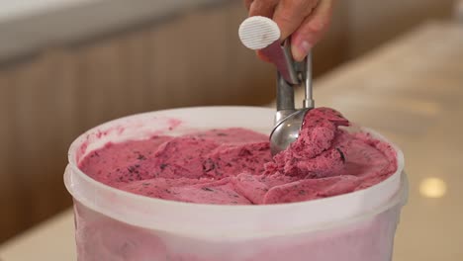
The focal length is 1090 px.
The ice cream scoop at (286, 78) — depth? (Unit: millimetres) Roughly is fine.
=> 865 millimetres
